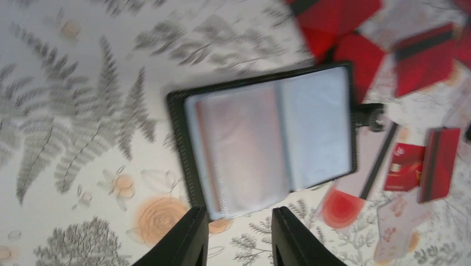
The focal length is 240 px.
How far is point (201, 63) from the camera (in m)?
0.17
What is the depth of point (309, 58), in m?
0.20
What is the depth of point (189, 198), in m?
0.18
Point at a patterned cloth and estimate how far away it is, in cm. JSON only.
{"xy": [97, 55], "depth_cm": 14.6}
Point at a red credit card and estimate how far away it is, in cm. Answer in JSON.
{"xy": [442, 147], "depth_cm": 27.5}
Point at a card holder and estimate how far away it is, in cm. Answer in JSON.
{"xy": [236, 117], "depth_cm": 17.2}
